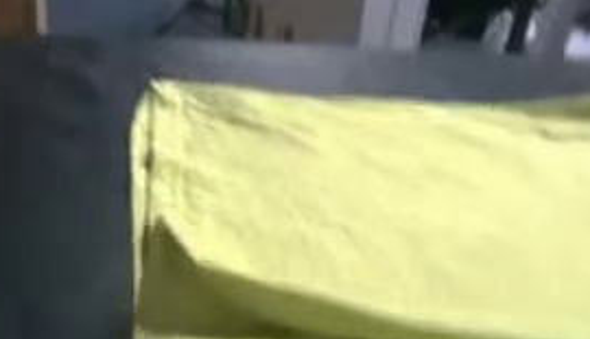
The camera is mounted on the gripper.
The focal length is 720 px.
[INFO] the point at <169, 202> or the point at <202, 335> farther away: point at <169, 202>
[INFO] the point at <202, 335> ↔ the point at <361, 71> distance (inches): 14.4
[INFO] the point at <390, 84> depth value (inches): 22.9
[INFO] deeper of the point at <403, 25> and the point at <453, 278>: point at <403, 25>
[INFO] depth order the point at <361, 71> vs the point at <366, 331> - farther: point at <361, 71>
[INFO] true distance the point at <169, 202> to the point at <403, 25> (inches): 40.0
